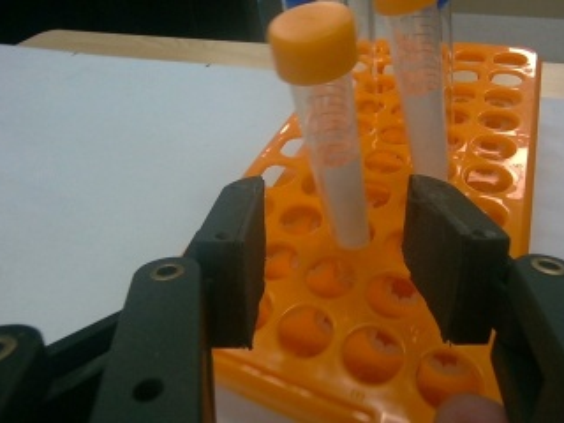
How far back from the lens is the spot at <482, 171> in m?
0.164 m
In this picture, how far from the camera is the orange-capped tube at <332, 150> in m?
0.113 m
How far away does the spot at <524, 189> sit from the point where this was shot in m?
0.150 m
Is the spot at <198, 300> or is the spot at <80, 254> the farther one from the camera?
The spot at <80, 254>
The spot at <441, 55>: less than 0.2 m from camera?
Yes
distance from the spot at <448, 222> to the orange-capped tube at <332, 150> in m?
0.045 m
